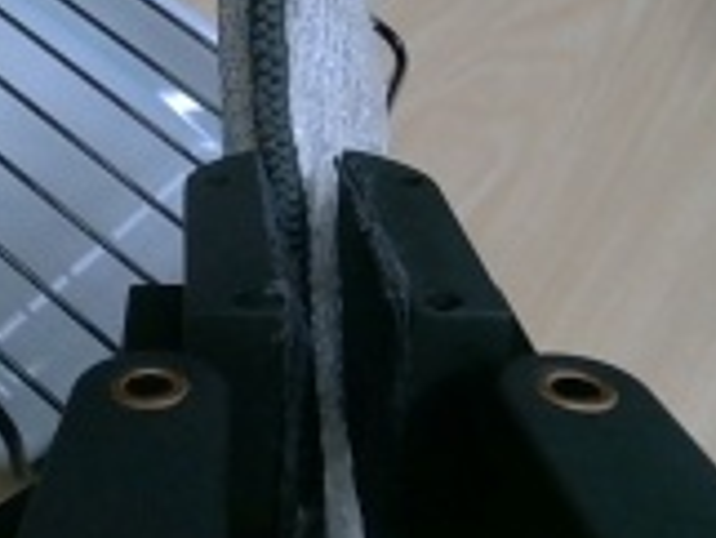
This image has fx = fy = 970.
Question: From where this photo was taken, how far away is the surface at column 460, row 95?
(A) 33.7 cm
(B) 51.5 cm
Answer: (A) 33.7 cm

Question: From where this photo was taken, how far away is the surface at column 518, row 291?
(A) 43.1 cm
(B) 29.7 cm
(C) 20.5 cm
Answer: (B) 29.7 cm

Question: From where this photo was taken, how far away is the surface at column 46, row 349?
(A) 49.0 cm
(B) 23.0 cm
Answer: (B) 23.0 cm

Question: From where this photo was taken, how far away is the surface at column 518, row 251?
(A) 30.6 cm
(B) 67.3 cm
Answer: (A) 30.6 cm

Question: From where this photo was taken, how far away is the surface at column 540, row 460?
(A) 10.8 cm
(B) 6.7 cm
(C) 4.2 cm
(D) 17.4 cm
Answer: (B) 6.7 cm

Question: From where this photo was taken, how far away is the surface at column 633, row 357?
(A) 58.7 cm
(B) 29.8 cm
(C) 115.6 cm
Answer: (B) 29.8 cm

